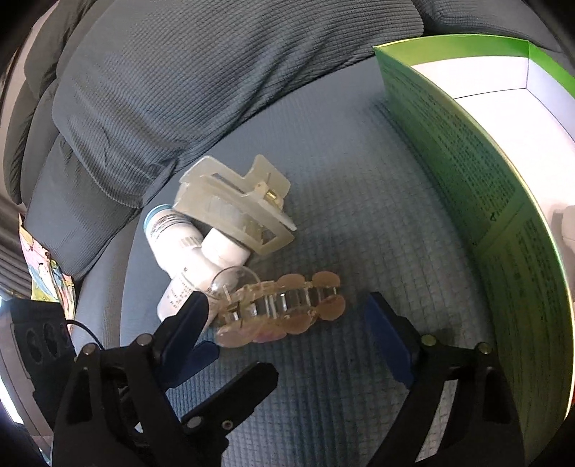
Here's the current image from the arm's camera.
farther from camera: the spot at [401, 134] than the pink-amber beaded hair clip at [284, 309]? Yes
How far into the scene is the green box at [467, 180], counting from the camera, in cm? Maybe 7.6 centimetres.
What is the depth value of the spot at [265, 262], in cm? I'd estimate 16.6 centimetres.
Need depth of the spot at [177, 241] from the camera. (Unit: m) Around 0.172 metres.
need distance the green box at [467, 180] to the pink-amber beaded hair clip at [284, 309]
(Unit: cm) The distance is about 11.4 centimetres.
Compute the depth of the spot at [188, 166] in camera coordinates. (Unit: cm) Maybe 33.7 centimetres.
